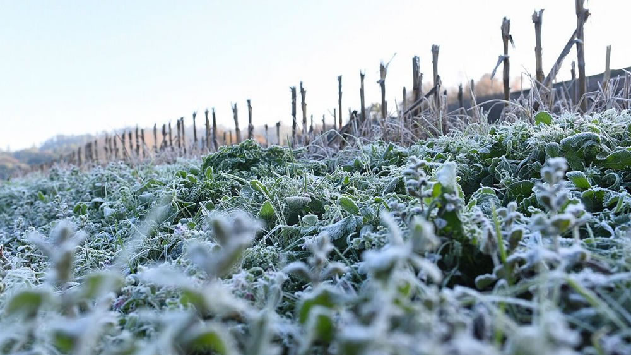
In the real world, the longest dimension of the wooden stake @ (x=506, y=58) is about 0.27 meters.
